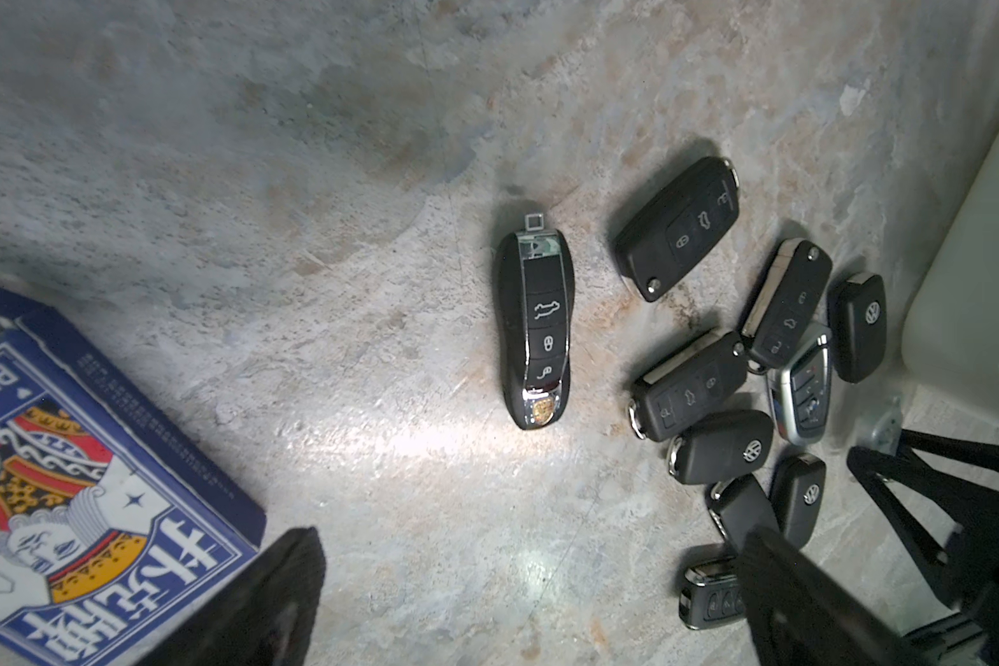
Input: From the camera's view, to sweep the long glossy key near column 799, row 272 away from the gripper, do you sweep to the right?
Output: yes
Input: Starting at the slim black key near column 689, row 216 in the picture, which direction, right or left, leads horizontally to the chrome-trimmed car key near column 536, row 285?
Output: left
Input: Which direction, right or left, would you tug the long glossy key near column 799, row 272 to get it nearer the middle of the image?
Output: left
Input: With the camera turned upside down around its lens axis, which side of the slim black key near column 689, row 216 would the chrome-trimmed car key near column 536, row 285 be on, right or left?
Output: right
